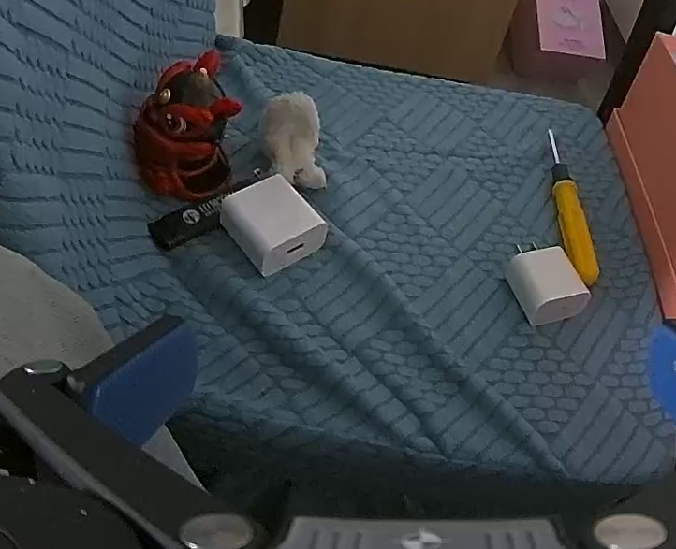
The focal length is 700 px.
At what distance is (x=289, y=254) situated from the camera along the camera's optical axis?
0.450m

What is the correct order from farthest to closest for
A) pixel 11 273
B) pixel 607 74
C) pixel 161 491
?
pixel 607 74 > pixel 11 273 > pixel 161 491

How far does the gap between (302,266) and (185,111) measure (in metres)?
0.125

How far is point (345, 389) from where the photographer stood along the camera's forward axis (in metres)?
0.397

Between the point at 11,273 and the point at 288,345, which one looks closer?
the point at 11,273

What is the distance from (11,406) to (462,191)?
46.6cm

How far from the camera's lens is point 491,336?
442 millimetres

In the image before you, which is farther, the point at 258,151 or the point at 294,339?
the point at 258,151

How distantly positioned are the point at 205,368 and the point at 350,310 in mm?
101

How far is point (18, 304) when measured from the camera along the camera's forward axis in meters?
0.238

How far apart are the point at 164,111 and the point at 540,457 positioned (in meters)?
0.309

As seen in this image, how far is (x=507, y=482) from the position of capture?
39.2cm

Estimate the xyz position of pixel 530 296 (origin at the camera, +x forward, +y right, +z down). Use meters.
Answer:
(0.442, 0.124, 0.016)

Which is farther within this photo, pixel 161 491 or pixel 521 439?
pixel 521 439

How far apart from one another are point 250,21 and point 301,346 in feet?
3.287

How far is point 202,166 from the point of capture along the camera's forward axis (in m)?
0.468

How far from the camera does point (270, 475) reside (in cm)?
41.4

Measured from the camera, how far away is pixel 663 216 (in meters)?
0.487

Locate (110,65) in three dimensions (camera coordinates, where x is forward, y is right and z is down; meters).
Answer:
(0.394, -0.140, -0.121)

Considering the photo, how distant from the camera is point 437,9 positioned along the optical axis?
114.8cm

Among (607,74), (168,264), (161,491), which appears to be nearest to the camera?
(161,491)

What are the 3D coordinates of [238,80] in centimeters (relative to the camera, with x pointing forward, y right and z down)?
(56.4, -8.5, -15.9)

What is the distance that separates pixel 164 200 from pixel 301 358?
0.152m
